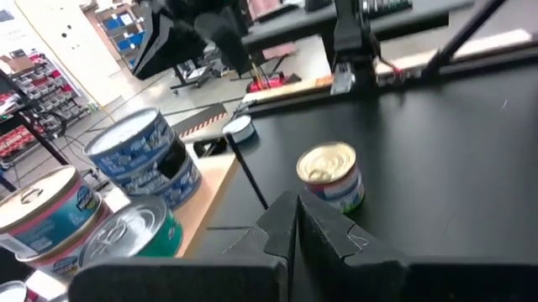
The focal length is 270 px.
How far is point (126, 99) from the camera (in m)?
5.427
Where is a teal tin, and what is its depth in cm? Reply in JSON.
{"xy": [140, 231], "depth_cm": 24.1}
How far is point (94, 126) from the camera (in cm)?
472.5
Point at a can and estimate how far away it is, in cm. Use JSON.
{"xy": [328, 170], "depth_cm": 37.9}
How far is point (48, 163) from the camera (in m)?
3.753
